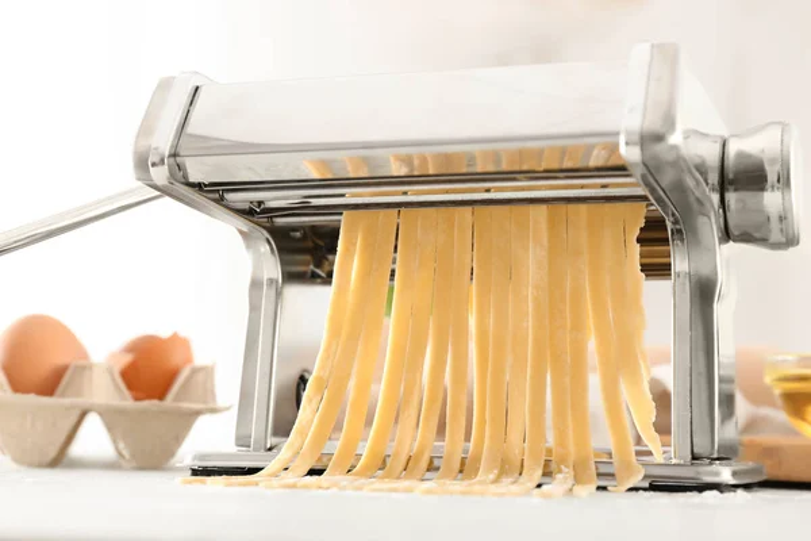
Tell me if the brown egg @ <153, 364> would slide into a 0.02 m opening without touching the sides.
Answer:
no
How far into the scene is the pasta machine handle knob @ <763, 187>, counting from the camera? Round it.
Answer:
about 0.52 m
What's your best estimate of how long the pasta machine base @ <606, 469> is? Round it.
Answer:
about 0.21 m
How big is the metal frame @ <687, 260> along its longest side? Round it.
Answer:
about 0.15 m
Report the longest visible dimension of the pasta machine handle knob @ <763, 187>. Round it.
Answer:
about 0.04 m
Can you measure the metal frame @ <687, 260> to the brown egg @ <153, 364>? Round it.
Answer:
about 0.26 m
